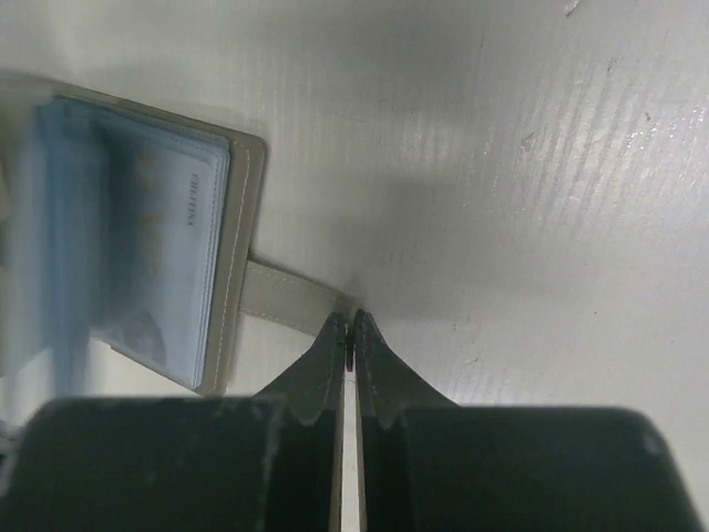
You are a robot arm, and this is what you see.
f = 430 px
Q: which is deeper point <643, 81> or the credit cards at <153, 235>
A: the credit cards at <153, 235>
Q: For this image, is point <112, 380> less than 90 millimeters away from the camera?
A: no
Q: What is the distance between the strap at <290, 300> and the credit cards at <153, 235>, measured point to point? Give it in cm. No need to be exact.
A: approx. 5 centimeters
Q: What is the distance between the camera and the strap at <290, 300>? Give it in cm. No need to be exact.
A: approx. 16 centimeters
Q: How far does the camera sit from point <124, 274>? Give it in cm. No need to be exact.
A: approx. 16 centimeters
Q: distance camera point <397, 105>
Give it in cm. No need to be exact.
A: approx. 13 centimeters
